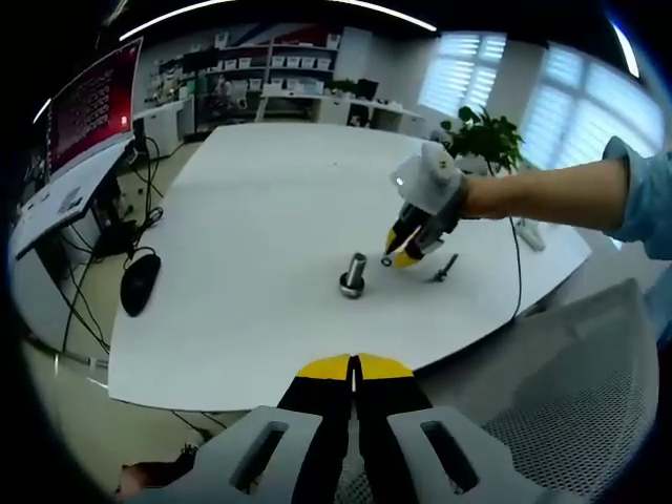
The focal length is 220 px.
Say how far the surface at (338, 332) is from the surface at (400, 335). Answer: 8.8 cm
the depth at the surface at (272, 376)? Answer: 22.3 cm
depth of the surface at (400, 335) Answer: 29.3 cm
